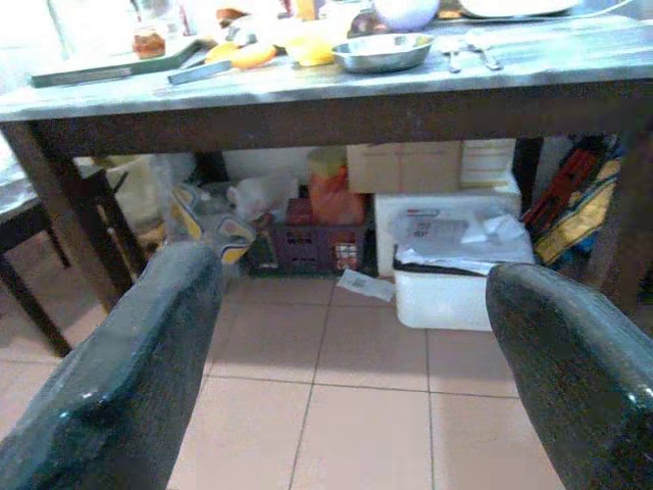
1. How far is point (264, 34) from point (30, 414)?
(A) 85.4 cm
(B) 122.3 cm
A
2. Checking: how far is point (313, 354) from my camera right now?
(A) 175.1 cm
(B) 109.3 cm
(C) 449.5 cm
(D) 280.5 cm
B
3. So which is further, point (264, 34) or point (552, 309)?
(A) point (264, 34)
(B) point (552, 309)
A
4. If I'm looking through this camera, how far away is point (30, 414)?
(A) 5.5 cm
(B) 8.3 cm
A
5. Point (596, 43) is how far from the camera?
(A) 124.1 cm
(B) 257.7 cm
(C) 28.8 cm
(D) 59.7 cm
D
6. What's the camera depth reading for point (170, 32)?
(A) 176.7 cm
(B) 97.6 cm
B
